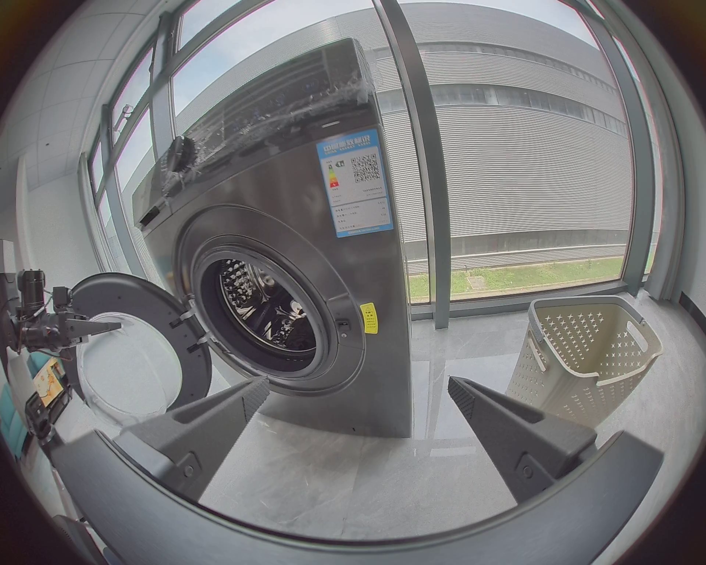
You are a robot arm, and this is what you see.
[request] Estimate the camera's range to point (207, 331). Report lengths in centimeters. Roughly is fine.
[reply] ~41 cm.
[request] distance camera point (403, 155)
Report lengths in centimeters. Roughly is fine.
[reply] ~68 cm.
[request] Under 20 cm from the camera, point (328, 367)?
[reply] Nope.
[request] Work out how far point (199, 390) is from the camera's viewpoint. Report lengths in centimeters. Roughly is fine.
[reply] ~38 cm.
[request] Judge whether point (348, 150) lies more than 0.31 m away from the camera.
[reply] Nope.
